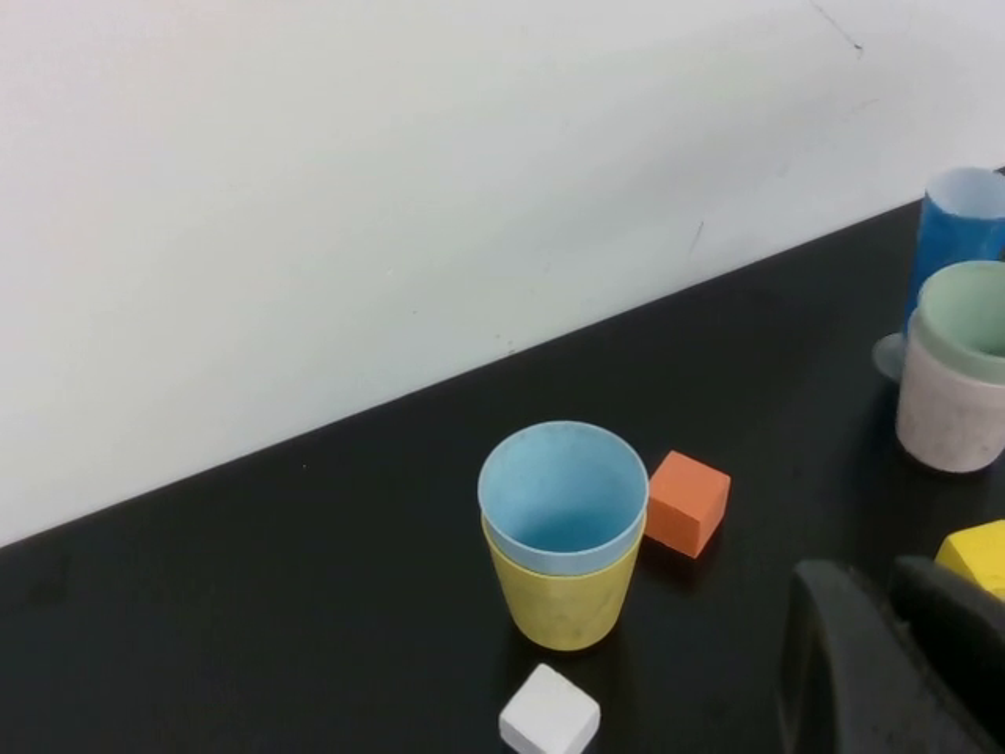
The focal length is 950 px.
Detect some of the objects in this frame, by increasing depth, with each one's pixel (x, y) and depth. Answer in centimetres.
white cube: [548, 713]; 44.7 cm
yellow cup: [556, 613]; 45.8 cm
light blue cup: [562, 498]; 48.0 cm
orange cube: [688, 497]; 52.1 cm
light green cup: [950, 417]; 53.7 cm
blue cup: [963, 209]; 54.7 cm

